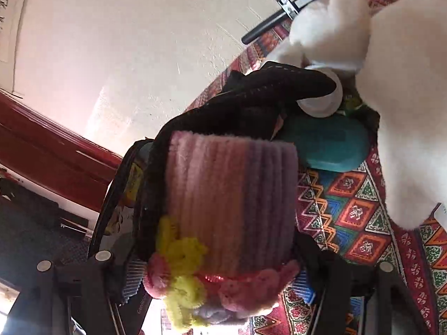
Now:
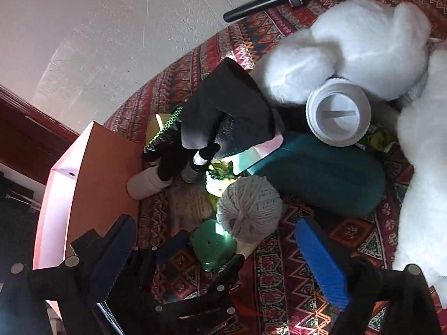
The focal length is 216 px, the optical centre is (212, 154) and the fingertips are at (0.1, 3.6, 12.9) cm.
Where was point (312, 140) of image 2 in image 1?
[307, 118]
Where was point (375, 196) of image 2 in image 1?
[364, 149]
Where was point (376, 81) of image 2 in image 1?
[335, 62]
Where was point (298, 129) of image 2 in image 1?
[294, 113]
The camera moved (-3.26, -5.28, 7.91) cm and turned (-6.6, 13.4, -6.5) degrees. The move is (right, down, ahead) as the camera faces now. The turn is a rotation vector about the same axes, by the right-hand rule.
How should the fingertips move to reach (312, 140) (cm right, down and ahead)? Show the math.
In image 1: (307, 118)
Lens distortion: small
Without the rotation = (307, 118) rotated by (6.6, -13.4, 6.5) degrees = (257, 103)
Shift in x = 257 - 312 = -55 px
Pixels from centre = 257 - 212 = 45 px
Depth = (focal length · move right - pixels from centre · move ahead) / shift = (216 · (-3.26) - 45 · 7.91) / (-55) = (-704.16 - 355.95) / (-55) = -1060.11 / (-55) = 19.3 cm
Right of the camera ≈ 9.6 cm
Down from the camera ≈ -1.3 cm
From the fingertips = (right, down, depth) - fingertips = (9.6, -1.3, 19.3) - (0.1, 3.6, 12.9) = (9.5, -4.9, 6.4) cm
Would closing now pinch that exact spot? no
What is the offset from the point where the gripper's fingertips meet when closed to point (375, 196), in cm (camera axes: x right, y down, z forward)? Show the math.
In image 1: (364, 149)
Lens distortion: too large to triangulate
Depth by eye ≈ 14.6 cm
Right of the camera ≈ 14.2 cm
Down from the camera ≈ 3.6 cm
From the fingertips = (right, down, depth) - fingertips = (14.2, 3.6, 14.6) - (0.1, 3.6, 12.9) = (14.1, 0.0, 1.7) cm
Would closing now pinch that exact spot? no
